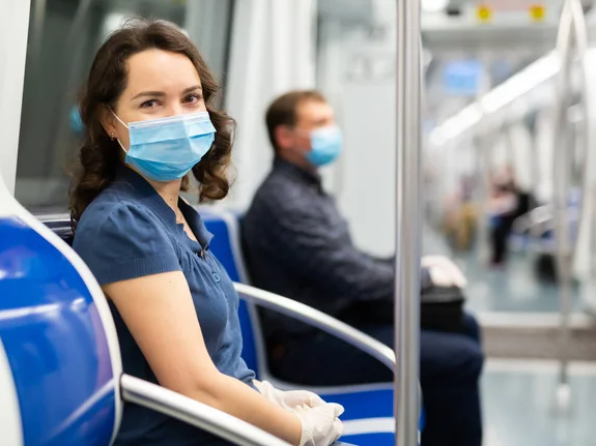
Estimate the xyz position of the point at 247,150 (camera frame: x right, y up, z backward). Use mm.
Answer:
(-258, 369, -3612)

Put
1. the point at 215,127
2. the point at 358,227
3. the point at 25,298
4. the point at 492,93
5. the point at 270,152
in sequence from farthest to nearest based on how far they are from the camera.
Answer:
the point at 492,93, the point at 358,227, the point at 270,152, the point at 215,127, the point at 25,298

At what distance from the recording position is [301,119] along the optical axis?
247 centimetres

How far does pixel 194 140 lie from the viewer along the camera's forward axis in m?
1.25

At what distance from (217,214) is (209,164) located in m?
0.67

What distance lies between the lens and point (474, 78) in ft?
24.0

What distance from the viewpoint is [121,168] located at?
126 centimetres

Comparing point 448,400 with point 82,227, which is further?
point 448,400

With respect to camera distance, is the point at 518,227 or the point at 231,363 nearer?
the point at 231,363

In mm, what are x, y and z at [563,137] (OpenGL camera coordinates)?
(1237, 401, -3317)

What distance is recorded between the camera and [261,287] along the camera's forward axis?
2154 mm

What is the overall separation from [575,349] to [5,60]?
4408 millimetres

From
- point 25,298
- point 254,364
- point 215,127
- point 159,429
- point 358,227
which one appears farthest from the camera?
point 358,227

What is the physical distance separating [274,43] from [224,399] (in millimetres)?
2838

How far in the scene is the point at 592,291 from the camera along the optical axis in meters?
5.70

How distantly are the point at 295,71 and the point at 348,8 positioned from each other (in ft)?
4.93

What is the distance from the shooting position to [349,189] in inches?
185

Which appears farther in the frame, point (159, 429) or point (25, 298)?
point (159, 429)

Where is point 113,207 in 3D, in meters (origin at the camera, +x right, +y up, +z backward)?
(-0.29, 0.02, -1.13)

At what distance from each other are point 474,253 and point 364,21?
716 centimetres

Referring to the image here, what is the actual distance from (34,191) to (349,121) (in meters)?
2.17

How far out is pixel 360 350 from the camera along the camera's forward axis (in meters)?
2.12

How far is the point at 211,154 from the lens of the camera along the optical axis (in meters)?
1.43
